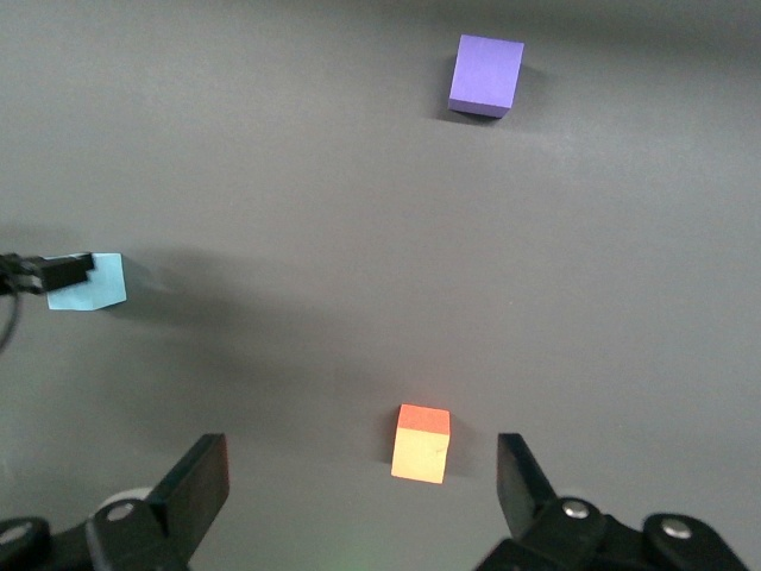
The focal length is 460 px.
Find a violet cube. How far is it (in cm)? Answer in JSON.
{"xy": [488, 66], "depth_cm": 43.7}
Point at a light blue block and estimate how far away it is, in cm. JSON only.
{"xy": [104, 290], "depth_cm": 55.2}
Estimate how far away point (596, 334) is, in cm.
52.8
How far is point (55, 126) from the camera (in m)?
0.558
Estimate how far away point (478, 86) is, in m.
0.442
